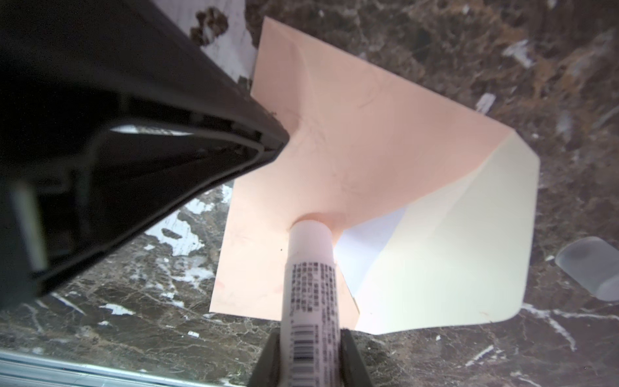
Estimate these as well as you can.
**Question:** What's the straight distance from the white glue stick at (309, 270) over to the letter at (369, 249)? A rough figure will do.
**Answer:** about 2 in

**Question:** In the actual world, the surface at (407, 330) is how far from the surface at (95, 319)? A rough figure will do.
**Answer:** about 9 in

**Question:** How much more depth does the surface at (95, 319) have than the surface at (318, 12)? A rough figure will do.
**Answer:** about 3 in

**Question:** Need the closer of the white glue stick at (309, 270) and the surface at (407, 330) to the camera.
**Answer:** the white glue stick at (309, 270)

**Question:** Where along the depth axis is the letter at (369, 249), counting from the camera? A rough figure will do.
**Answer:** about 5 in

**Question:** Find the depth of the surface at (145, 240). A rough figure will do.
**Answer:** about 5 in

